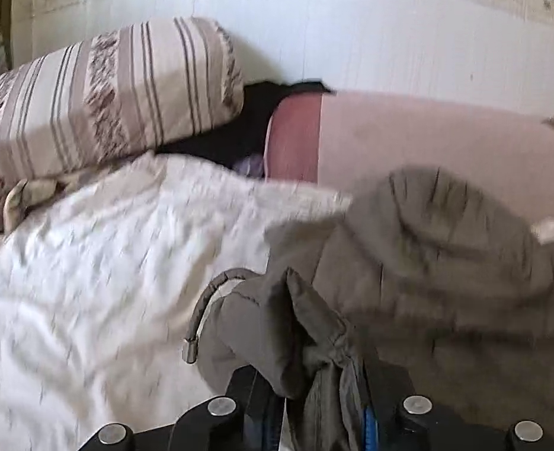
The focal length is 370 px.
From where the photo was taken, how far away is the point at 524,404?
0.852 feet

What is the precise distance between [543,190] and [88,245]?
898mm

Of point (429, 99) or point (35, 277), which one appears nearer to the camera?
point (35, 277)

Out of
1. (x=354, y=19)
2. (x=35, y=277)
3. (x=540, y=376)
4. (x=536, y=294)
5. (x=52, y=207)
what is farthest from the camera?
(x=354, y=19)

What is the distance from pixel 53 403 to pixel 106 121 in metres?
0.517

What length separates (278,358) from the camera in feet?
0.312

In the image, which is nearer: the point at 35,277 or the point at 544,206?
the point at 35,277

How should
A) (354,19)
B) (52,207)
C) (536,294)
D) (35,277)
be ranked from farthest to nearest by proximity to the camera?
(354,19) > (52,207) > (35,277) > (536,294)

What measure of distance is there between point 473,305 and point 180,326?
0.327 metres

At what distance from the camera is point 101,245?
54.4 cm

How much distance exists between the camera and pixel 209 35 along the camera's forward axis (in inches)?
27.17

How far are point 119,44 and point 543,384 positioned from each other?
0.943 metres

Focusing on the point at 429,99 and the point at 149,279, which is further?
the point at 429,99

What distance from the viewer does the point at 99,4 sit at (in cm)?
84.3

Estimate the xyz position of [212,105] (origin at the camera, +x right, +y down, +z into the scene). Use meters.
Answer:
(-0.130, -0.234, 0.682)

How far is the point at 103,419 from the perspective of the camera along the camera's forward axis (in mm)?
266

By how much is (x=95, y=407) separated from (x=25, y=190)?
0.486 metres

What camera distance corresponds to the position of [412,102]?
78.5cm

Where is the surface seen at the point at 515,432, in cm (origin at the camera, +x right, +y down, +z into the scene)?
(4.8, 4.3, 5.5)

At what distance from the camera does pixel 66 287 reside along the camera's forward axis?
45.0 cm

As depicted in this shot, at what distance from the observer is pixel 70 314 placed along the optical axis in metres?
0.400

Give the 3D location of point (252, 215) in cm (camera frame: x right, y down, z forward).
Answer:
(-4.4, -1.7, 64.4)

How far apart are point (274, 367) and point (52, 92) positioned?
0.775 meters
